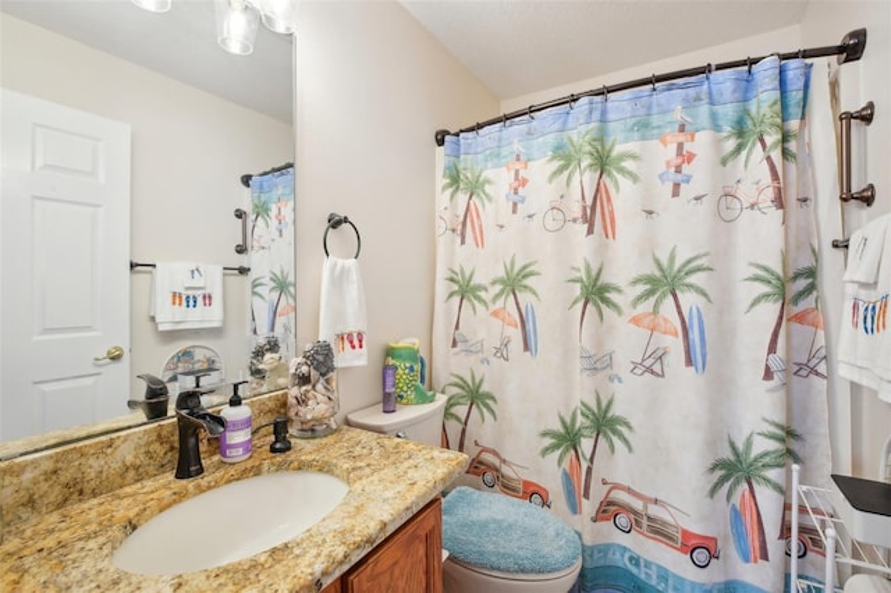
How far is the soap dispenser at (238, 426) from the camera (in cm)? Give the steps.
Edges: (235, 382), (235, 462)
Actual span ≈ 20.4 cm
Apparent span = 462 - 382 = 80 px
Focal length ≈ 370 px
Distance from the camera = focal length * actual span / apparent span = 370 * 20.4 / 80 = 94.3 cm
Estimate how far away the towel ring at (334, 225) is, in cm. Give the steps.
Edges: (329, 214), (329, 257)
Actual span ≈ 15.2 cm
Apparent span = 257 - 214 = 43 px
Distance from the camera = focal length * actual span / apparent span = 370 * 15.2 / 43 = 130.8 cm
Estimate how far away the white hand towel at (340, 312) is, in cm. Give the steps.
Edges: (340, 258), (343, 368)
Actual span ≈ 38.3 cm
Apparent span = sqrt((343 - 340)^2 + (368 - 258)^2) = 110 px
Distance from the camera = focal length * actual span / apparent span = 370 * 38.3 / 110 = 128.8 cm
